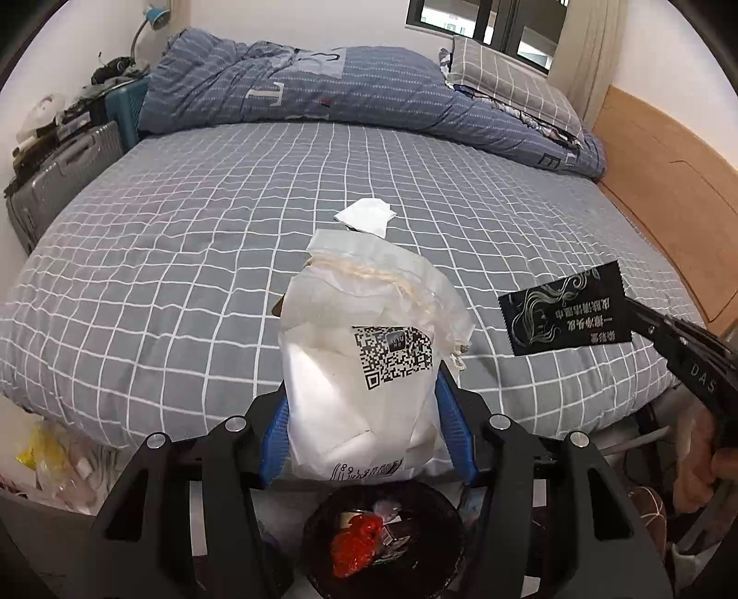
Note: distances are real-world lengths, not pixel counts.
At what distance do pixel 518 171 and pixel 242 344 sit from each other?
983 mm

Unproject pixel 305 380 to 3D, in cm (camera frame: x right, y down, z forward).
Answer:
(-2.1, 2.7, 9.4)

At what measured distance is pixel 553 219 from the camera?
1.870 ft

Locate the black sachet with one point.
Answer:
(569, 314)

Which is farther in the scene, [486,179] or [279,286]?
[486,179]

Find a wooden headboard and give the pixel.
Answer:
[668,184]

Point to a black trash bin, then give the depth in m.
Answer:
[442, 502], 0.396 m

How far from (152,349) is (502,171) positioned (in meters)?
0.95

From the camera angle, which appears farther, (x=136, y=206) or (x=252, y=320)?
(x=136, y=206)

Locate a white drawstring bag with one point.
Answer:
(355, 368)

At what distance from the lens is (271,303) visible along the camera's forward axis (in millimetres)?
289

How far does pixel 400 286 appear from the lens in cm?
12.0

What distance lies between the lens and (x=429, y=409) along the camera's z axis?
103mm

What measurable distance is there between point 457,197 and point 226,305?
0.48 metres

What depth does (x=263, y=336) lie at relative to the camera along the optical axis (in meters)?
0.26

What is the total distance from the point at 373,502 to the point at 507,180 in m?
0.88

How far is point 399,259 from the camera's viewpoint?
127 mm

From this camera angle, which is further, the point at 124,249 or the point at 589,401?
the point at 124,249

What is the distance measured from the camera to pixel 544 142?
2.679 ft

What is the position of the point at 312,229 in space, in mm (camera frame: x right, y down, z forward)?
(-75, -103, 386)

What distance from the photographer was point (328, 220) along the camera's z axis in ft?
1.34
